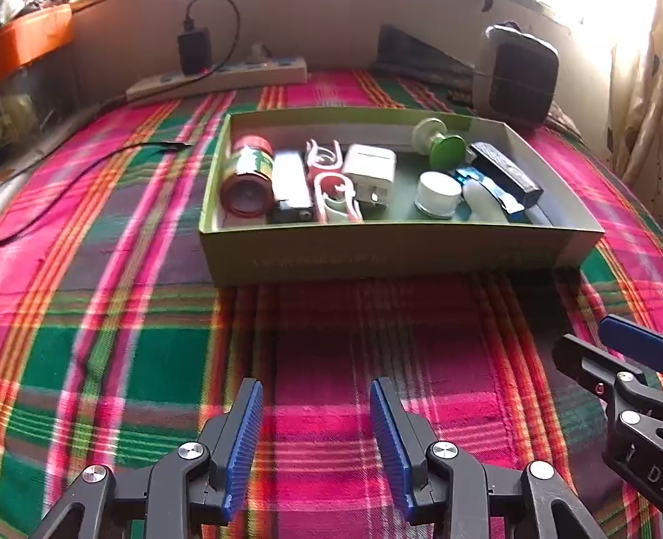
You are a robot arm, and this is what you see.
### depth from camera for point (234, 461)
Somewhere near 2.7 inches.

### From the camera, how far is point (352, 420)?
4.7 inches or so.

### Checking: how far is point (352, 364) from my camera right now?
Estimated at 5.3 inches.

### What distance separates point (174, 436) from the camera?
4.2 inches.

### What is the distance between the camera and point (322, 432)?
Approximately 4.5 inches.

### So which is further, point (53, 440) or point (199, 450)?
That's point (53, 440).

